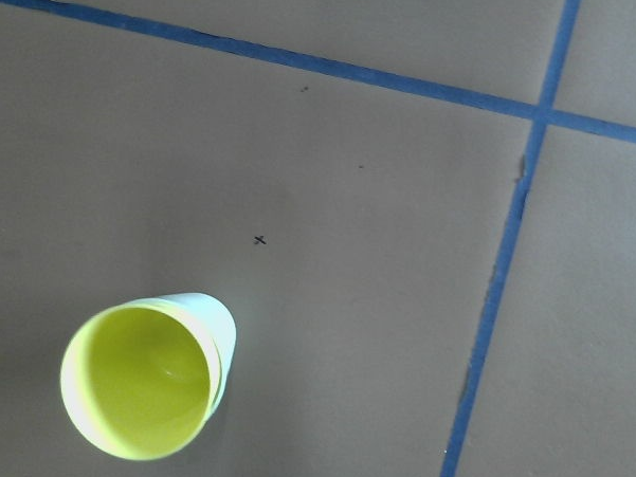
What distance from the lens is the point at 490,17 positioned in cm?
32.3

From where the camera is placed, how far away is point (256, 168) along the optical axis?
33.2cm

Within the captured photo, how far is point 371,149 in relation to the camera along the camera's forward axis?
329 millimetres

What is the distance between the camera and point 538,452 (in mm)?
338

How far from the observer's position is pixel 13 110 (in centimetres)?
33.4

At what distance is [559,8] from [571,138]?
0.278 ft

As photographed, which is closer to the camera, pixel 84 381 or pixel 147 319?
pixel 84 381

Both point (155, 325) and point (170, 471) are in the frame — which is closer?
point (155, 325)

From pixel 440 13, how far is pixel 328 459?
12.33 inches

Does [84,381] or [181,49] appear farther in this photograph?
[181,49]

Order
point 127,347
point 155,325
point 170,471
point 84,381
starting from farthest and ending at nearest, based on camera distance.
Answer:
1. point 170,471
2. point 155,325
3. point 127,347
4. point 84,381

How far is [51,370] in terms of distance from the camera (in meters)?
0.34

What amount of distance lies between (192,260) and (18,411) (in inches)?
6.49

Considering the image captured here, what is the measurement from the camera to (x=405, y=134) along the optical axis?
1.077ft

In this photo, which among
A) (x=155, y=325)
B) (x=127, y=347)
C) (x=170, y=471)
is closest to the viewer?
(x=127, y=347)

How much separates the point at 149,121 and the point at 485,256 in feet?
0.80

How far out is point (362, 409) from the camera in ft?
1.11

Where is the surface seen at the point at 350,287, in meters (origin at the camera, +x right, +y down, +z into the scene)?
(0.022, 0.033, 0.335)

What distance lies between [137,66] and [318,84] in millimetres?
122

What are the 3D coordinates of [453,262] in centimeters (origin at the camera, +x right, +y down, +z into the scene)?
(9.2, 1.7, 33.2)

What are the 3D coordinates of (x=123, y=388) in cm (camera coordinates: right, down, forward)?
(-11.2, 8.6, 28.0)

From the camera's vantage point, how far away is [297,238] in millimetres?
334

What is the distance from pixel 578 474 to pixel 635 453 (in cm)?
4.2
